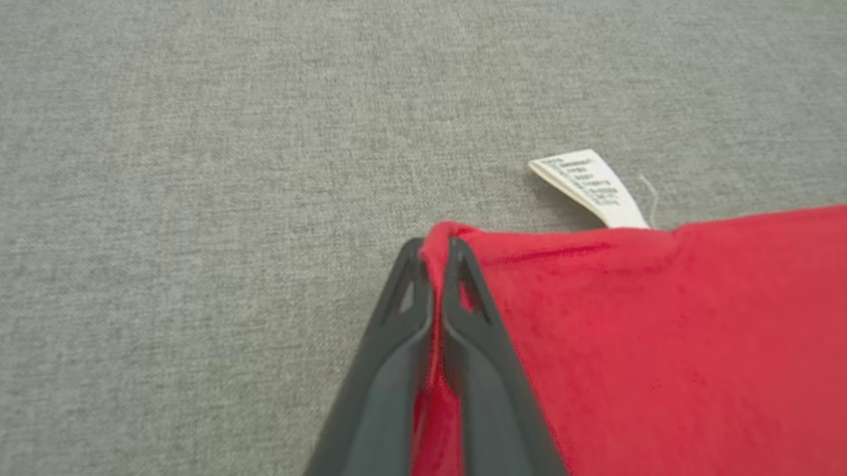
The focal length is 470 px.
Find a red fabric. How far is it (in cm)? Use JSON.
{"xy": [781, 361], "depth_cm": 11.7}
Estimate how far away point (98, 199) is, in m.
0.13
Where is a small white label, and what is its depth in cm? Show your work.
Position in the image: (573, 172)
Edges: (556, 156), (645, 221)
Span in the image = sqrt((645 - 556)**2 + (221 - 156)**2) = 110 px
True span ~ 3.0 cm
Depth = focal length * true span / span in the image = 470 * 3.0 / 110 = 12.8 cm
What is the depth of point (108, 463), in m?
0.10
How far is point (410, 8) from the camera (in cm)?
17.0
